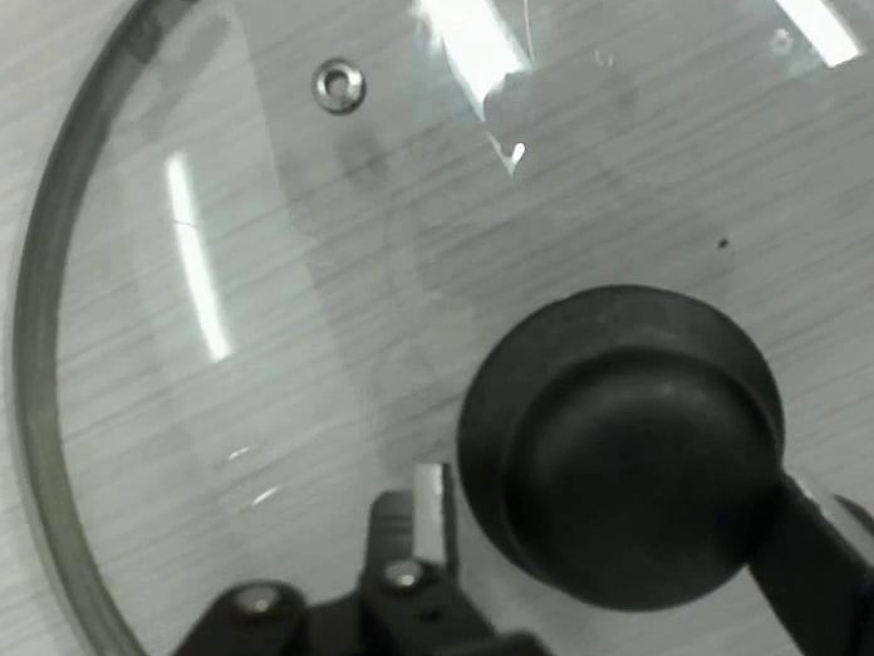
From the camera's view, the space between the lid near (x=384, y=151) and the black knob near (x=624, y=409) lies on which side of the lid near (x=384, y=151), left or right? right
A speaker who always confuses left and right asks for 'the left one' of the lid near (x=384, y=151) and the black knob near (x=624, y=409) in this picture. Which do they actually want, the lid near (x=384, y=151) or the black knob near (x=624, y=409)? the black knob
